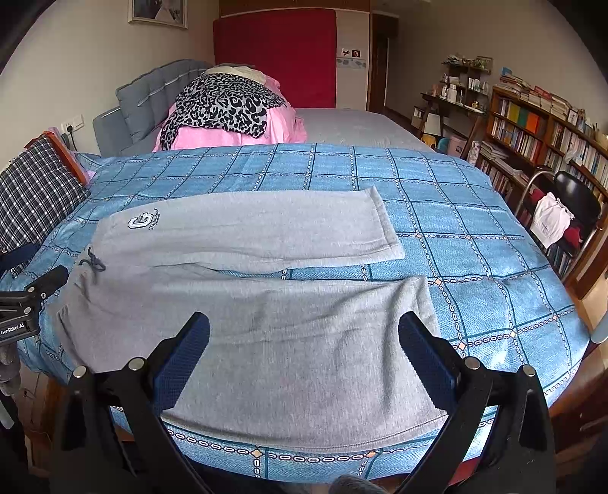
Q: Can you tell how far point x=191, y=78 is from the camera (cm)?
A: 159.6 centimetres from the camera.
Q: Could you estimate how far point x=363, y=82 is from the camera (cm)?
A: 303.6 centimetres.
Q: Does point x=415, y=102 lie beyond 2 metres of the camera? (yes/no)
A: yes
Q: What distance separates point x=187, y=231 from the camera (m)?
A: I'd say 0.440 metres.
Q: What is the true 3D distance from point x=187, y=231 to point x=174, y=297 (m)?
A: My estimate is 0.177 metres.
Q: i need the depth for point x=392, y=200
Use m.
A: Maybe 0.536 metres.
